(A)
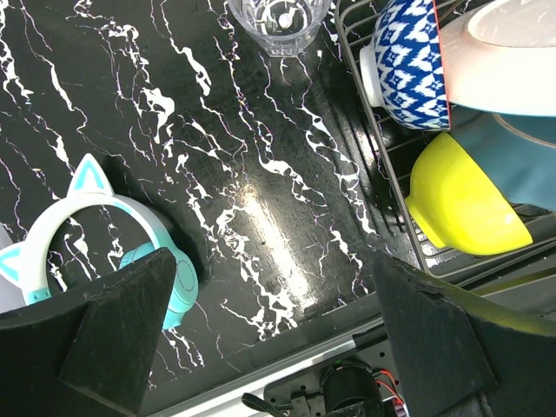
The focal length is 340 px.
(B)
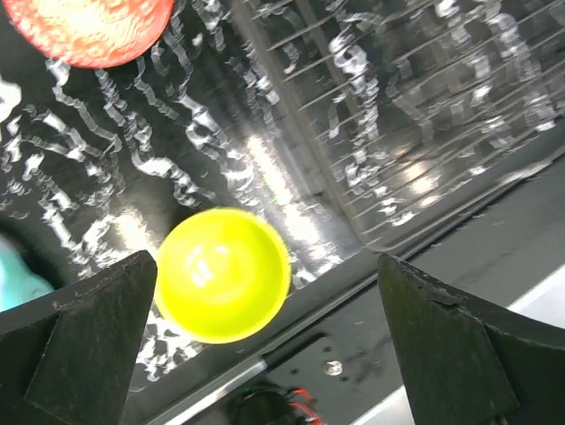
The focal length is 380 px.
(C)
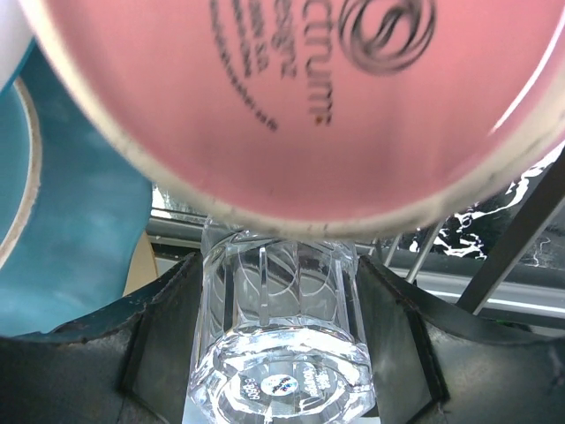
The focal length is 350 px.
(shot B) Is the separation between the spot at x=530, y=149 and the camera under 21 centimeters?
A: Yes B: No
B

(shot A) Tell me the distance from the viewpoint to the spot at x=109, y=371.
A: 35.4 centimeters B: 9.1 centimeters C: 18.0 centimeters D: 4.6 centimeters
B

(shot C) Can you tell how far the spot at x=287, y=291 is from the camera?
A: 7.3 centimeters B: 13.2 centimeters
B

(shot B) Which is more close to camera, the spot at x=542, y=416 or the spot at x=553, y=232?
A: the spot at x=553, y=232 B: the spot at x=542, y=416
B

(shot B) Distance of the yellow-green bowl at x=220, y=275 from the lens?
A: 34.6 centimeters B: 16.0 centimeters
A

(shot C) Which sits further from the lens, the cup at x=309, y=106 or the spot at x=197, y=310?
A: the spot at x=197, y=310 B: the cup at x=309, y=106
A

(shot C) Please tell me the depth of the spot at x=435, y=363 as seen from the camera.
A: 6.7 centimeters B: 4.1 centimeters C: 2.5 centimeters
A

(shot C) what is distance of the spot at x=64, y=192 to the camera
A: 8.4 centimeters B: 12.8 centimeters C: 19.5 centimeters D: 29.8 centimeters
B

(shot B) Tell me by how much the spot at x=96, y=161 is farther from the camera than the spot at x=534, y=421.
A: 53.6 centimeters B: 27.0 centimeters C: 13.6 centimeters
B

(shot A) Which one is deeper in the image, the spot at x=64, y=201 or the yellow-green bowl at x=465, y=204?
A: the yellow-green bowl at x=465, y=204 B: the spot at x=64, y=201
B

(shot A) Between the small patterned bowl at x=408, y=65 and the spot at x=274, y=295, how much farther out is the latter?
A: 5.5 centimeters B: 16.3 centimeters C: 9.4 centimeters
B

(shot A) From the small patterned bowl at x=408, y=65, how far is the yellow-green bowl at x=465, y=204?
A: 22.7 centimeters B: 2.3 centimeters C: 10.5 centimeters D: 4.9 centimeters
C

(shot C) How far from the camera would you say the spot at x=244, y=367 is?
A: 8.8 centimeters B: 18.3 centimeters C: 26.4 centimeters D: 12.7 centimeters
D

